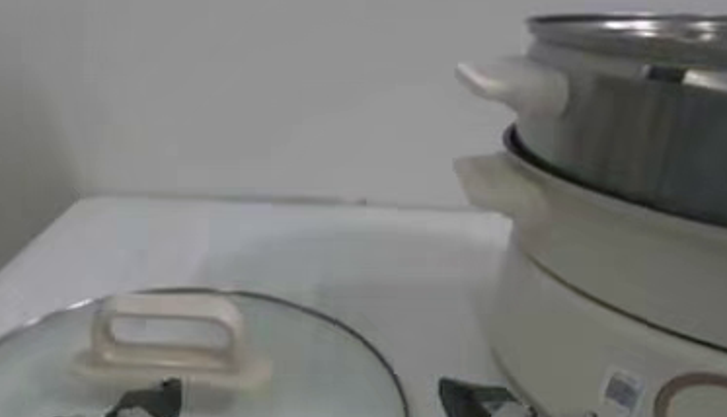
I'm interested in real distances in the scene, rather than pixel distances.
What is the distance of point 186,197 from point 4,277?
240 mm

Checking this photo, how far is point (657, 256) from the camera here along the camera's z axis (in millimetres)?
310

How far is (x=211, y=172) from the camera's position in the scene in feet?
2.316

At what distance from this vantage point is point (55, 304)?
0.471 meters

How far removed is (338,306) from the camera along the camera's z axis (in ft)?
1.652

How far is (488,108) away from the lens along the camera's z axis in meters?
0.698

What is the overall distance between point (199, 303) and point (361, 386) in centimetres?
12.1

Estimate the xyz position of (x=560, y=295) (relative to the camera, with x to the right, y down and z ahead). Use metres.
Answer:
(0.105, 0.047, 0.360)

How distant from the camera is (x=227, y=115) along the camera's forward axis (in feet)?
2.252

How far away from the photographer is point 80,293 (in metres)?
0.491

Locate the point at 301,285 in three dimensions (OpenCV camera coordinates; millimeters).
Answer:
(-53, 64, 532)

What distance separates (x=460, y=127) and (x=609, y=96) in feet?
1.279

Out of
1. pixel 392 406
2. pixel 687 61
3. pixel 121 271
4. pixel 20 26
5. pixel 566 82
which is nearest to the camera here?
pixel 687 61

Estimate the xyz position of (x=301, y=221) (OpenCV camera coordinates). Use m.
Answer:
(-0.067, 0.014, 0.670)

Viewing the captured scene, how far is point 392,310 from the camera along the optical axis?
1.655ft

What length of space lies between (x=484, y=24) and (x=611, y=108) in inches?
14.97

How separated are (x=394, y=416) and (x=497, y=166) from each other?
0.162 metres

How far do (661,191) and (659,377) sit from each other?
89 millimetres

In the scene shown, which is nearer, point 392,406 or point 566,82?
point 566,82

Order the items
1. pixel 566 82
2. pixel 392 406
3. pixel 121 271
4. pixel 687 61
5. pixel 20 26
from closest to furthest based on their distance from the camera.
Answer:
pixel 687 61, pixel 566 82, pixel 392 406, pixel 121 271, pixel 20 26

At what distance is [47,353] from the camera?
40.6 centimetres

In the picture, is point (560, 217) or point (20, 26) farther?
point (20, 26)

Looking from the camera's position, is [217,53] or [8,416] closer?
[8,416]
